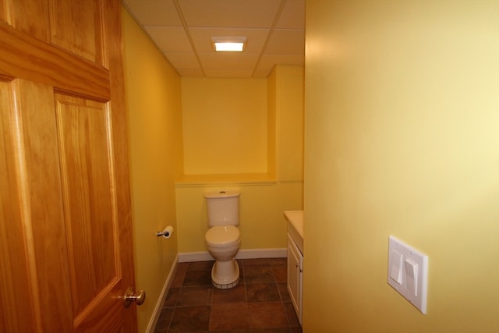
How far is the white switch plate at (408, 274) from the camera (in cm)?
53.9
